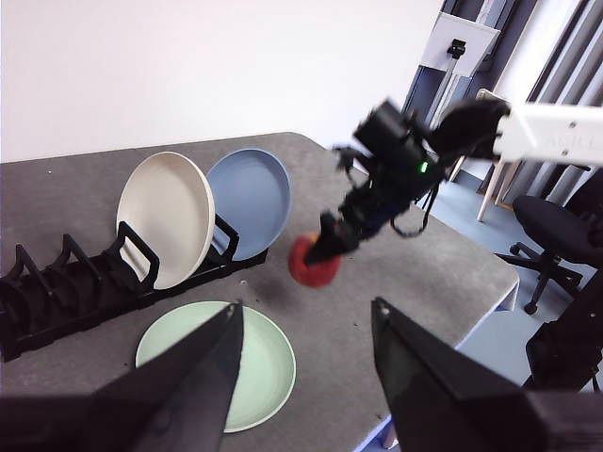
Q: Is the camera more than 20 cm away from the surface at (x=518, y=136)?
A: Yes.
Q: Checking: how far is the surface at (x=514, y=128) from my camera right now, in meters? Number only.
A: 0.447
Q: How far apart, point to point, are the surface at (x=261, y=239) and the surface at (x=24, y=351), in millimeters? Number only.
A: 345
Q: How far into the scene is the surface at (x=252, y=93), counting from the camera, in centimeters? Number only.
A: 112.5
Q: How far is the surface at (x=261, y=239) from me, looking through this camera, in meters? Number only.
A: 0.696
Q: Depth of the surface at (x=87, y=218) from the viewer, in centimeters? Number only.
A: 73.7
